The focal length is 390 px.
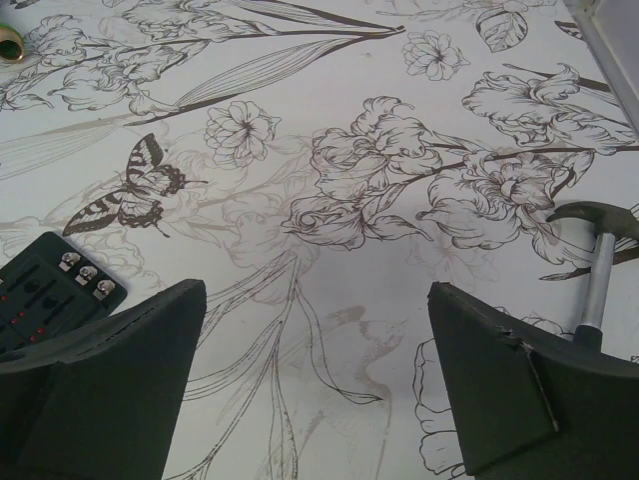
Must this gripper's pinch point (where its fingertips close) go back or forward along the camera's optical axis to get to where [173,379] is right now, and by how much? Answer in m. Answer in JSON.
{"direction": "back", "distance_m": 0.032}

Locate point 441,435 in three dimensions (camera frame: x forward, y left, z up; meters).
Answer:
(0.192, -0.059, -0.095)

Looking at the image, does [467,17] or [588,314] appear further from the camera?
[467,17]

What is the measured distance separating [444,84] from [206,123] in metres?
0.19

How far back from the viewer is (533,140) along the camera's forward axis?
28.6 centimetres

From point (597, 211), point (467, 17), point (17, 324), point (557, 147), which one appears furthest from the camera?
point (467, 17)

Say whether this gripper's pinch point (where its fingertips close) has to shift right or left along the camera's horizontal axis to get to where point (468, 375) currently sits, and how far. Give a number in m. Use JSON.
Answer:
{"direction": "right", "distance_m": 0.047}

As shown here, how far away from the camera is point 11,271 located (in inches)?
8.71

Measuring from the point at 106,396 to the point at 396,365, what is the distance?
15.6 cm

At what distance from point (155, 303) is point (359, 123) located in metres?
0.22

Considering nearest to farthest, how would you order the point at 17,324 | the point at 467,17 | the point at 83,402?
the point at 83,402 < the point at 17,324 < the point at 467,17

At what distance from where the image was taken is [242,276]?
0.23 meters

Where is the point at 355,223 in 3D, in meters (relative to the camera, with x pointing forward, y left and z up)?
(0.250, -0.021, 0.012)

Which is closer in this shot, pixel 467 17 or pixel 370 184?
pixel 370 184

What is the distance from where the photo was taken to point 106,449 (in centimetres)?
8.2

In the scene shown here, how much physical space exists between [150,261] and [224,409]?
0.10m

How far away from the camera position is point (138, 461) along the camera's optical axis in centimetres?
9.6

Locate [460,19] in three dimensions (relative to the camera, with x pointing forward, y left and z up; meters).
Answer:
(0.355, -0.126, 0.203)

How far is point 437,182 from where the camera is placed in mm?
266

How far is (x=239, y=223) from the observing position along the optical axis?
248mm

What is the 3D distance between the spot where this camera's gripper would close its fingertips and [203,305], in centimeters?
4.0

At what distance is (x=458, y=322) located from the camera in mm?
120

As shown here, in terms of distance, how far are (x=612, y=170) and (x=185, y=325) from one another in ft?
0.98

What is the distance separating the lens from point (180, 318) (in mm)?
122

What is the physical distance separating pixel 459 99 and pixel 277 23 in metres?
0.17

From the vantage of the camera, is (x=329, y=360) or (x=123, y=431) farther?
(x=329, y=360)

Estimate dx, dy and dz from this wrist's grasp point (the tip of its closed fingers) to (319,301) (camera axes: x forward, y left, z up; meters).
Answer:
(0.076, -0.004, -0.016)
